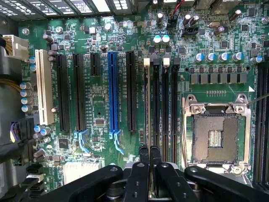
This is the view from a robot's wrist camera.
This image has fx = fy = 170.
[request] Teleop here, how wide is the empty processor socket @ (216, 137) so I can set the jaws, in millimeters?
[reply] 49 millimeters
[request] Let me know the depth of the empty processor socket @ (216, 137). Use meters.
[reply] Somewhere near 0.190 meters.
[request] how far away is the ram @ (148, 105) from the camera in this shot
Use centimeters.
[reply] It's about 19.0 centimeters away.
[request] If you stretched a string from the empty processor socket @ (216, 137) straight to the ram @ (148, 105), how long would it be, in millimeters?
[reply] approx 87 millimeters
